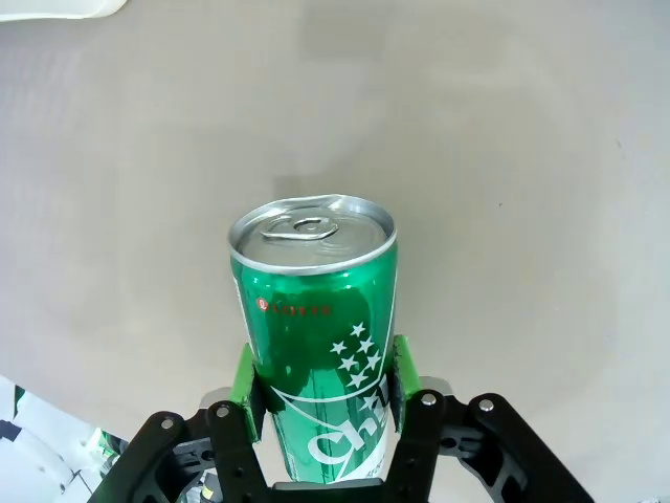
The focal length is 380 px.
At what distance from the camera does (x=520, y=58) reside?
10.9cm

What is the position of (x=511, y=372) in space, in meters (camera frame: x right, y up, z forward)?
(0.089, -0.054, 0.169)

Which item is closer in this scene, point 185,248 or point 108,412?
point 185,248

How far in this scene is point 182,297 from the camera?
20.1 centimetres

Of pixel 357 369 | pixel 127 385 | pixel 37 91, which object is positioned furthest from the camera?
pixel 127 385

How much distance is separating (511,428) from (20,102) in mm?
305

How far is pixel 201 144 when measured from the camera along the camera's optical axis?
0.511 feet

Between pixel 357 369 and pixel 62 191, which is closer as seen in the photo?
pixel 357 369

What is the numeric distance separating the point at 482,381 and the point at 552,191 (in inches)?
3.95

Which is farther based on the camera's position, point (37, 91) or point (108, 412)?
point (108, 412)

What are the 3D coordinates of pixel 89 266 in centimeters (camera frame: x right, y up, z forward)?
(-15.7, -0.2, 21.4)

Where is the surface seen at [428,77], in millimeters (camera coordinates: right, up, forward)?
(35, 66, 121)

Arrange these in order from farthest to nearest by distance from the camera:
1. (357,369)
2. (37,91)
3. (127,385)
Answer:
1. (127,385)
2. (37,91)
3. (357,369)

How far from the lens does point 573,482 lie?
0.215ft

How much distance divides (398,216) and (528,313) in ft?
0.241

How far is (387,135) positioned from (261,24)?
6.6cm

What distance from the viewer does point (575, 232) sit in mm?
131

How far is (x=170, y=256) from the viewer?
0.190m

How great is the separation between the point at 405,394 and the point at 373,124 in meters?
0.095

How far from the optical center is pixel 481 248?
0.146 m

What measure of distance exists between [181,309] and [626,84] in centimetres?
24.2

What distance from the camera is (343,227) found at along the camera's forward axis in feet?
0.374

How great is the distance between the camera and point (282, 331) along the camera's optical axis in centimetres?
10.6
